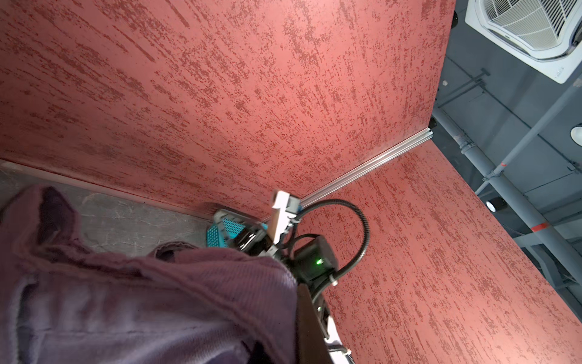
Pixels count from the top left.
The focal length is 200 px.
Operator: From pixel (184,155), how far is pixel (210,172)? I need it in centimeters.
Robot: Roughly 10.4 centimeters.
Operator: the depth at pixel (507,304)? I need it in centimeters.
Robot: It's 62.4 centimeters away.
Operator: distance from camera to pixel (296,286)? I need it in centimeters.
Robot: The depth is 9.0 centimeters.
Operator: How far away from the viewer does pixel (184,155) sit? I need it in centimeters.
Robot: 56.1 centimeters from the camera.
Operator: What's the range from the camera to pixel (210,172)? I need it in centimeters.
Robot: Somewhere near 65.0 centimeters.
